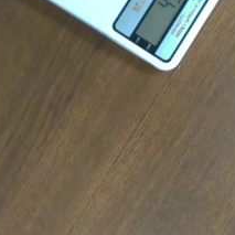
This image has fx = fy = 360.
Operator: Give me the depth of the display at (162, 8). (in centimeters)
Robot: 28.8 cm
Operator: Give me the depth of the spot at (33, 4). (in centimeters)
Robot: 32.0 cm
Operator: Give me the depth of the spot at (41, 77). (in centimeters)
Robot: 31.7 cm
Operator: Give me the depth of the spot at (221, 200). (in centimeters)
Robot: 29.8 cm
